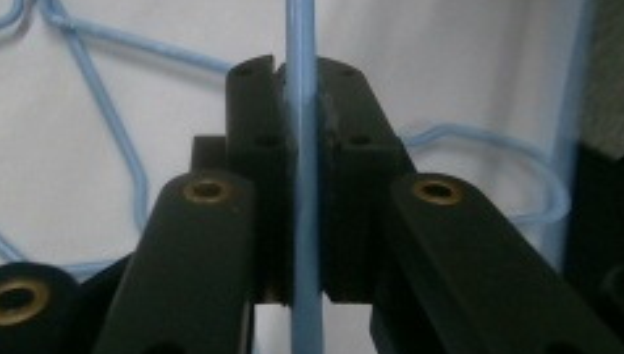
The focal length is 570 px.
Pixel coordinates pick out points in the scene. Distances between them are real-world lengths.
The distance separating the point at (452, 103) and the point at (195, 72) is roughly 11.0 centimeters.
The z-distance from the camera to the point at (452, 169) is 24.0 centimeters.
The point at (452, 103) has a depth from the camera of 25.0 centimeters.
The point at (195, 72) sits 22.6 centimeters from the camera.
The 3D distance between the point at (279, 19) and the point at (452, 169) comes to 9.6 centimeters.
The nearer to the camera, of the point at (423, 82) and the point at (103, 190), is the point at (103, 190).
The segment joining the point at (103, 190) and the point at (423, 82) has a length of 14.1 centimeters.
